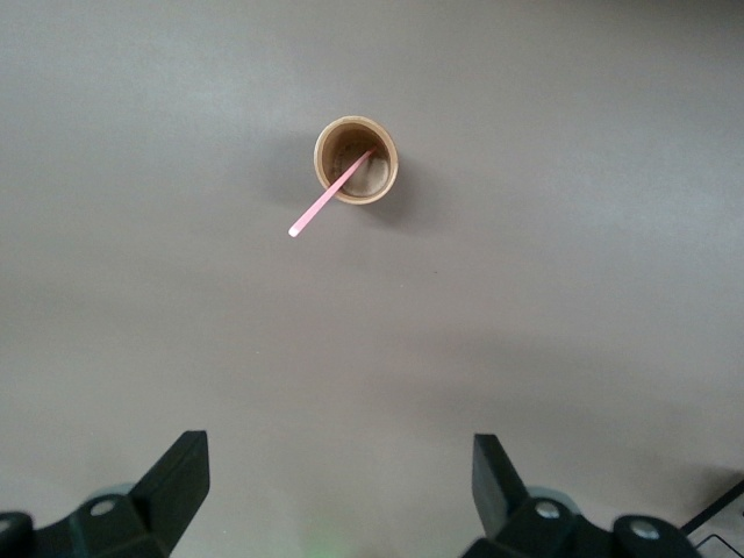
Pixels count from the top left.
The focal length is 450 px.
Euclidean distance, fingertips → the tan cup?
434 mm.
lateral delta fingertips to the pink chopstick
Left: 17 mm.
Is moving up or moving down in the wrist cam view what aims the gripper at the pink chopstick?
Up.
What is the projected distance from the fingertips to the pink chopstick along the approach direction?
304 mm.
